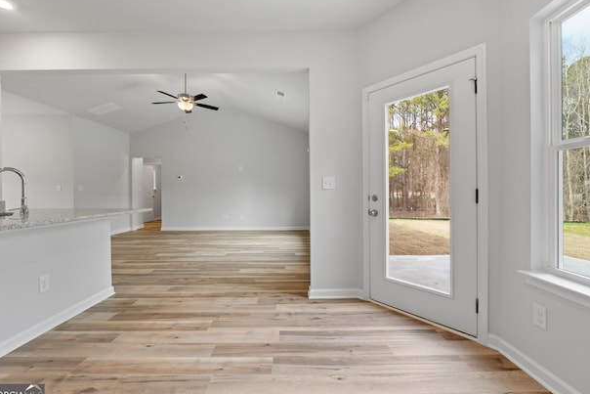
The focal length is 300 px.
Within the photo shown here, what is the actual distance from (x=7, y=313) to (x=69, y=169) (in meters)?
5.42

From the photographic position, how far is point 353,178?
3.00 metres

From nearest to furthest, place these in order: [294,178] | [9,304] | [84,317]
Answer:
[9,304] → [84,317] → [294,178]

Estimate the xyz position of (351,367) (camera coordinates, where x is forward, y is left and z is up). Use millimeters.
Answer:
(1827, -342, -1034)

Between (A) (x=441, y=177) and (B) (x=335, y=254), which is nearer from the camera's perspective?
(A) (x=441, y=177)

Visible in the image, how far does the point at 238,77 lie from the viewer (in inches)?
229

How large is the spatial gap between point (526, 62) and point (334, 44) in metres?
1.73

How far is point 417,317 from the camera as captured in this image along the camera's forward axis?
2.50m

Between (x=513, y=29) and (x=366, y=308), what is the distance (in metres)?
2.33

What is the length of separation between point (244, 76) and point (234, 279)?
3799mm

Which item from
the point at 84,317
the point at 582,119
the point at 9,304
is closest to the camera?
the point at 582,119

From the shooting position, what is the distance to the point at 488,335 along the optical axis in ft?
6.74

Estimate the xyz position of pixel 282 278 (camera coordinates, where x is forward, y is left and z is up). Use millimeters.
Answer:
(3761, 152, -1016)

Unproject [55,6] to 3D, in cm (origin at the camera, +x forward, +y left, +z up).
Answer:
(261, 209, 166)

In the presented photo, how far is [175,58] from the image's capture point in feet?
9.94

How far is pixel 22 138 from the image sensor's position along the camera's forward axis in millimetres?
6298

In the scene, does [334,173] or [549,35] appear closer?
[549,35]

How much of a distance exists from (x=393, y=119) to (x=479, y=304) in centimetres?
161

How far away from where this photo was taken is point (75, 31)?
9.83 feet

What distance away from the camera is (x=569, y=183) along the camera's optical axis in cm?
164

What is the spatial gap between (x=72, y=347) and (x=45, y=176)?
5.91 metres

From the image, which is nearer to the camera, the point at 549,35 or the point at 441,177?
the point at 549,35

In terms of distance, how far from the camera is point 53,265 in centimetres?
243
